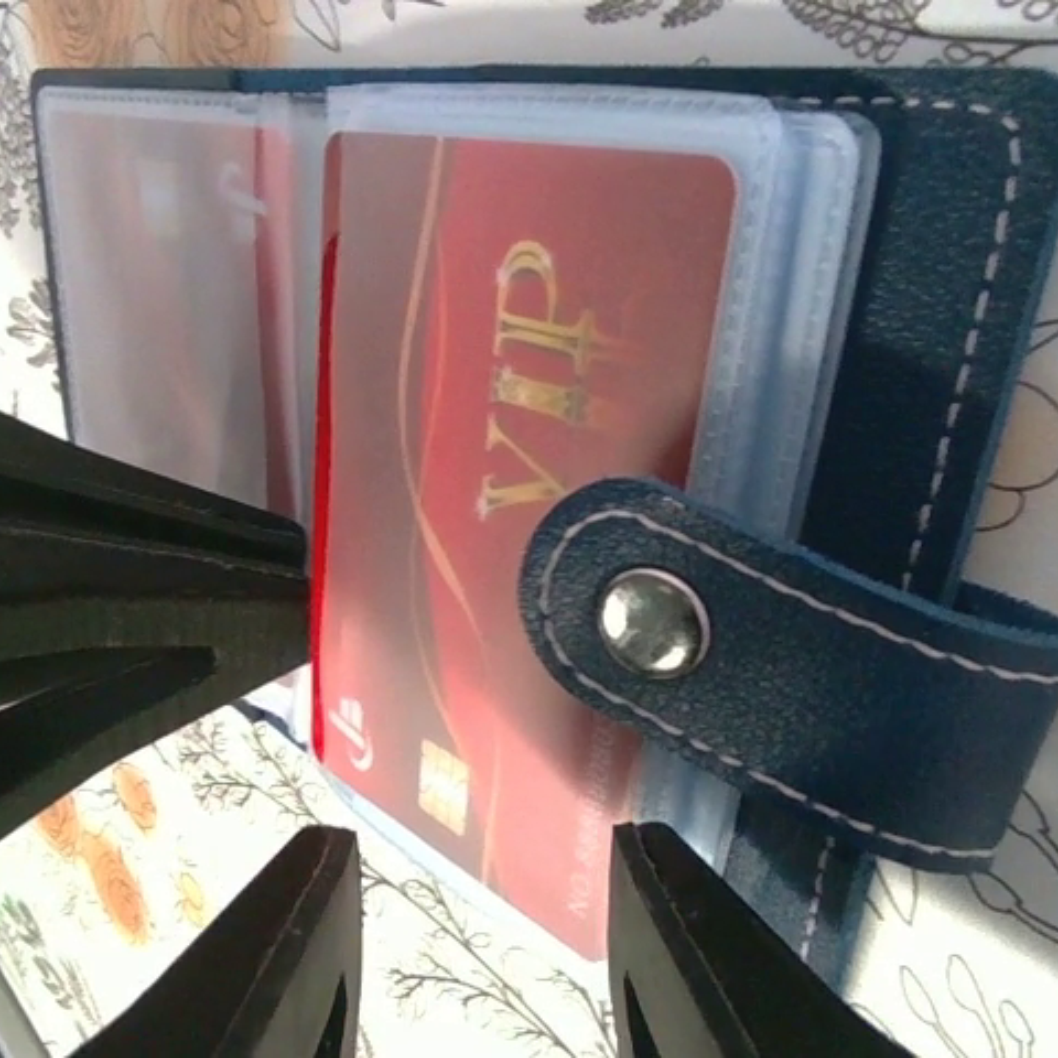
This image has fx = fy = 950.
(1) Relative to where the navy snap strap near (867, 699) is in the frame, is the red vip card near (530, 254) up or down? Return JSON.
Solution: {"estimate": "up"}
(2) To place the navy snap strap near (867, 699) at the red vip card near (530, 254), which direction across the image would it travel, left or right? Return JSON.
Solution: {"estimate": "left"}
